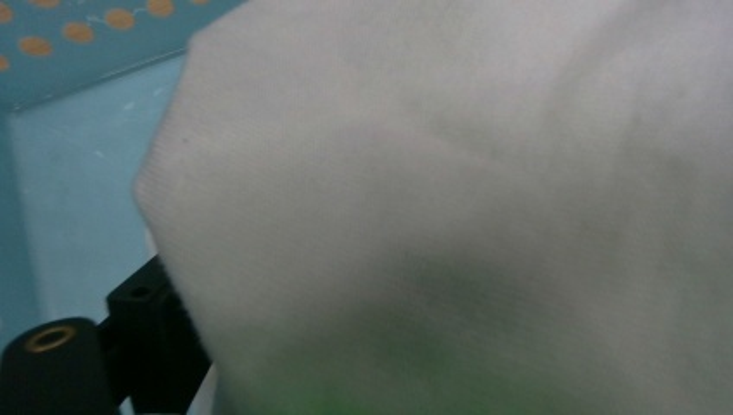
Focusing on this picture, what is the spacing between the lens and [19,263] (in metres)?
0.125

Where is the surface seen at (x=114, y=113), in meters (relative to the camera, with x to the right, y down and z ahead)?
(-0.101, -0.038, 0.149)

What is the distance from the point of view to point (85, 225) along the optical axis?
137 mm

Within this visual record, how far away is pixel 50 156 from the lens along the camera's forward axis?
0.143 metres

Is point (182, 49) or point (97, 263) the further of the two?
point (182, 49)

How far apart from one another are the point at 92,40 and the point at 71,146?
0.134ft

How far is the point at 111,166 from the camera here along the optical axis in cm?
14.3

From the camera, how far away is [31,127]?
145 mm

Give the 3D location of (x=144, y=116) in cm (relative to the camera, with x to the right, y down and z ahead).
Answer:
(-8.9, -3.6, 14.9)

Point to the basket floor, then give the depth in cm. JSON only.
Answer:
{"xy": [78, 173], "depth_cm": 14.2}

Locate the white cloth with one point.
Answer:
[448, 189]

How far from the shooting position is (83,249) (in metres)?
0.134

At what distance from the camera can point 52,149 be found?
144 millimetres

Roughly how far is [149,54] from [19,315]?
0.104 meters

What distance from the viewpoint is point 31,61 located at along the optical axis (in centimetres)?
13.5

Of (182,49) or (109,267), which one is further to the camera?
(182,49)
